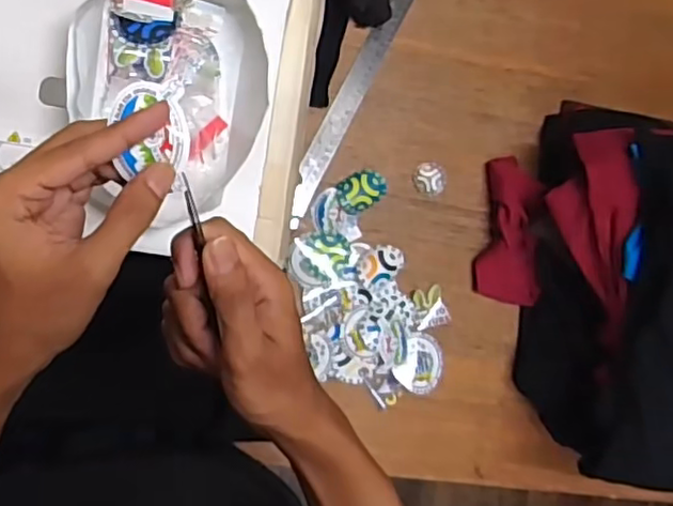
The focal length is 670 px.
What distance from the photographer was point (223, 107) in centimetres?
54.6

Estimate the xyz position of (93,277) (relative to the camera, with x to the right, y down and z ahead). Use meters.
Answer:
(-0.116, 0.011, 0.303)

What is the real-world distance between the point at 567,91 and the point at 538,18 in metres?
0.093

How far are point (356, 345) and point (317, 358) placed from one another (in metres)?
0.045

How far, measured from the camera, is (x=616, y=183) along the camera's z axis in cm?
71.8

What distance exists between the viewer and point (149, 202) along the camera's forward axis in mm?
315

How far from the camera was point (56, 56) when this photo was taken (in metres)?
0.508

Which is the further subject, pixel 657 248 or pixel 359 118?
pixel 359 118

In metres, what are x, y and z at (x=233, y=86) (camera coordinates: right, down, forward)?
(-0.089, -0.143, 0.548)

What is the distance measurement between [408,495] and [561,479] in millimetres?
866

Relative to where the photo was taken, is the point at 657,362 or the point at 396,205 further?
the point at 396,205

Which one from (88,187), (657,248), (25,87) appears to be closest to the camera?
(88,187)

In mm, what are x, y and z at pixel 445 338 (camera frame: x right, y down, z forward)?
(113, 90, 802)

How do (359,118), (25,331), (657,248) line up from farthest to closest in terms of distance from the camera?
(359,118), (657,248), (25,331)

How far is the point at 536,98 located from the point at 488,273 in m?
0.217

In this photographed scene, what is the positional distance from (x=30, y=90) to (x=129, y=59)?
88 mm

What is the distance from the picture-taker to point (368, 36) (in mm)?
770

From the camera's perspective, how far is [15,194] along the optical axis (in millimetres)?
289

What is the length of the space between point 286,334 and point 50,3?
354 mm

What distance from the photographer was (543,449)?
0.830 m

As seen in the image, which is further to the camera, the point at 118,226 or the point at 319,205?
the point at 319,205

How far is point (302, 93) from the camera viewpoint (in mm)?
585

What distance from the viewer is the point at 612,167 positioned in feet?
2.375
